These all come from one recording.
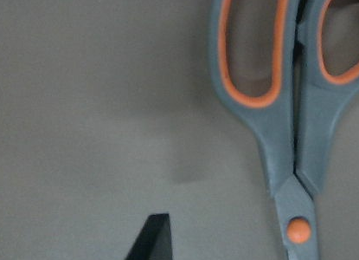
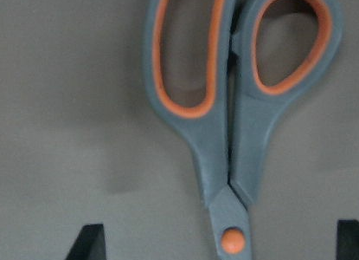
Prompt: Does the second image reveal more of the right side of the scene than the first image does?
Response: Yes

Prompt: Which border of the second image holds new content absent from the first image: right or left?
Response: Right

